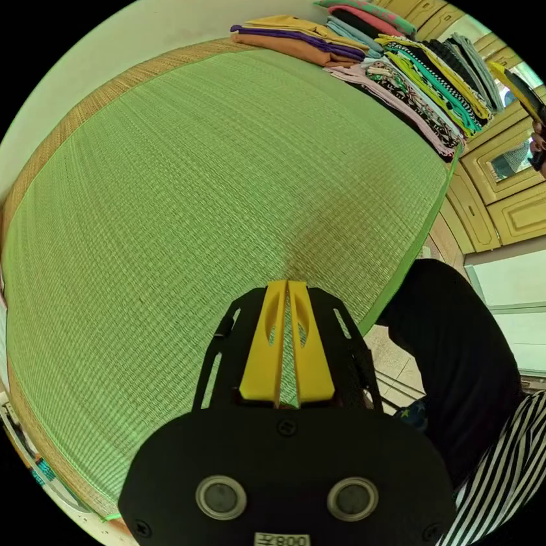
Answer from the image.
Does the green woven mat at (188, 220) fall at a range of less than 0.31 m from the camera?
yes
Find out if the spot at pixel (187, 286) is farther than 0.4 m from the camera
no
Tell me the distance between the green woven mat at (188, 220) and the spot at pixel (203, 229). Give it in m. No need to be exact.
0.02 m
